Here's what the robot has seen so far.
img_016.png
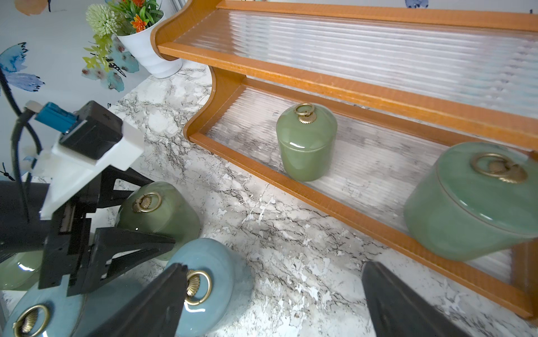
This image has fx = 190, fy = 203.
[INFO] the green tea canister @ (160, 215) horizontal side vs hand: left
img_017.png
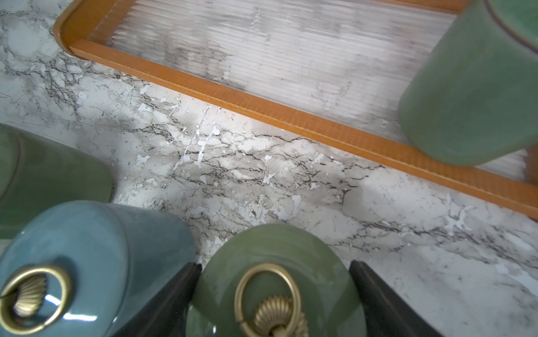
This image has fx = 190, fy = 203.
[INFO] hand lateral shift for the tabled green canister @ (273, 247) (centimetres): 0.3 to the left
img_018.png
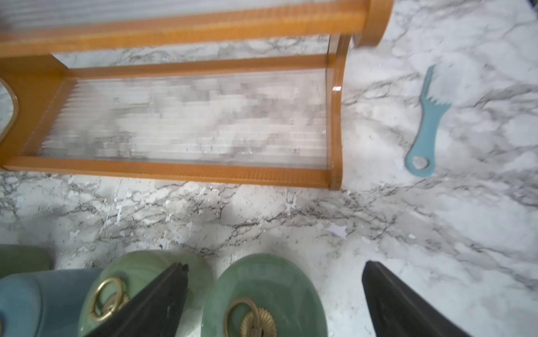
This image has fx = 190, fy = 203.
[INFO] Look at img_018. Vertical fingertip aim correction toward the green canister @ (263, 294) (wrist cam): down
